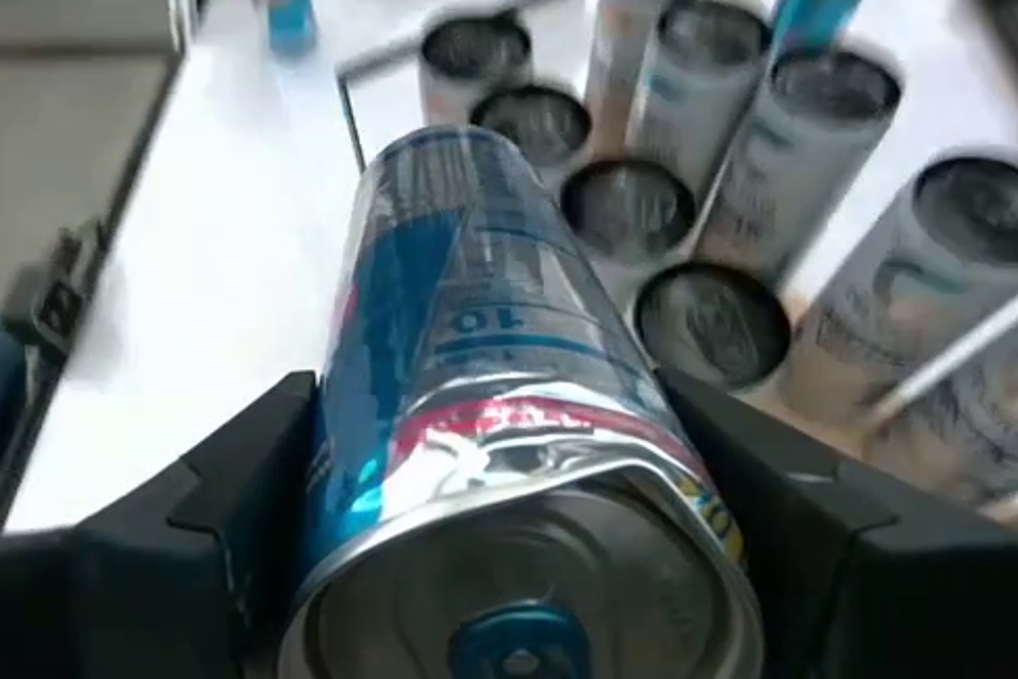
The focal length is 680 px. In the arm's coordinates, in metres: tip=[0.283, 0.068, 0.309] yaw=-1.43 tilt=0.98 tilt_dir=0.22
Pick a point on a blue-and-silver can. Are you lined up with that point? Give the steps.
Blue-and-silver can: pixel (525, 544)
Spot straight below the gripper: (488, 415)
Gap right in the image ≈ 0.003 m
Gap up in the image ≈ -0.029 m
Image right, in the arm's axes = (cos(yaw), sin(yaw)) = (cos(-1.43), sin(-1.43)) = (0.140, -0.990)
Image up, in the arm's axes = (-sin(yaw), cos(yaw)) = (0.990, 0.140)
Move = gap right · image right + gap up · image up = 0.003 · (0.140, -0.990) + (-0.029) · (0.990, 0.140) = (-0.028, -0.007) m
Target = tip + move = (0.283, 0.068) + (-0.028, -0.007) = (0.255, 0.061) m
Distance to move = √((-0.028)² + (-0.007)²) = 0.029 m
Lined up (within 0.02 m)? 0.029 ≥ 0.02, so no
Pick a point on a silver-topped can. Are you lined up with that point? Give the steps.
Silver-topped can: pixel (828, 97)
Spot straight below the gripper: (488, 415)
Gap right in the image ≈ 0.156 m
Gap up in the image ≈ 0.197 m
Image right, in the arm's axes = (cos(yaw), sin(yaw)) = (cos(-1.43), sin(-1.43)) = (0.140, -0.990)
Image up, in the arm's axes = (-sin(yaw), cos(yaw)) = (0.990, 0.140)
Move = gap right · image right + gap up · image up = 0.156 · (0.140, -0.990) + 0.197 · (0.990, 0.140) = (0.217, -0.127) m
Target = tip + move = (0.283, 0.068) + (0.217, -0.127) = (0.500, -0.059) m
Distance to move = √(0.217² + (-0.127)²) = 0.251 m
Lined up (within 0.02 m)? 0.251 ≥ 0.02, so no
